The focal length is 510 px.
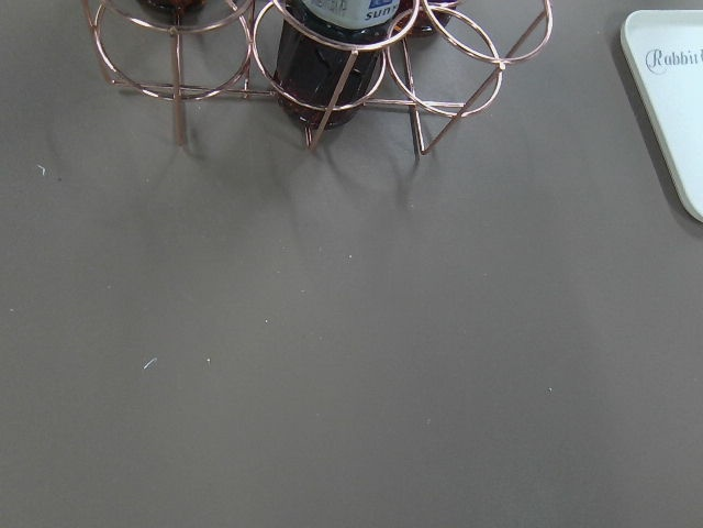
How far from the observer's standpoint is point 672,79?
0.498 meters

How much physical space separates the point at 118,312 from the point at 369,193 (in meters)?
0.187

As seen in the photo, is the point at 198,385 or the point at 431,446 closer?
the point at 198,385

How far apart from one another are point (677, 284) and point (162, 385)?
1.374 feet

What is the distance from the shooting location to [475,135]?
416 mm

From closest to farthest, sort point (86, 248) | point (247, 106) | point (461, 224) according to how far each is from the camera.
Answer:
1. point (86, 248)
2. point (247, 106)
3. point (461, 224)

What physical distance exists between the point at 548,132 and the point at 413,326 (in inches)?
8.51

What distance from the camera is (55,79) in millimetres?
331

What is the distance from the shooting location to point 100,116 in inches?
13.12

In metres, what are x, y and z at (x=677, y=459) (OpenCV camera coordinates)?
(0.253, 0.149, 0.395)

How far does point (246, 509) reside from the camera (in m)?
0.302

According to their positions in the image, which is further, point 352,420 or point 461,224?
point 461,224

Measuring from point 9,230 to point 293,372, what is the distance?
0.190m

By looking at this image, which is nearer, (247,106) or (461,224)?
(247,106)

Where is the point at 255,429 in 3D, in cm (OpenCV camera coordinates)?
(-5.9, 10.0, 31.4)

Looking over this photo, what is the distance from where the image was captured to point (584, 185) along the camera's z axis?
0.436 meters

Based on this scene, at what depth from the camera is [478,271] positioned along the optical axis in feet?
1.266

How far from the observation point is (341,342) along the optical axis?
13.48 inches

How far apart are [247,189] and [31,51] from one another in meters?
0.164

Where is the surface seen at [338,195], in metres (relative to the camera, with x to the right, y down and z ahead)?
(-0.009, -0.052, 0.368)

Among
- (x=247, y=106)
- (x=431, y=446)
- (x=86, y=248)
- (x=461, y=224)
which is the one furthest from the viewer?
(x=461, y=224)

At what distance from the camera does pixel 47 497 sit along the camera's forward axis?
0.275 meters

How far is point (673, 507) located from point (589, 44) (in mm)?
404
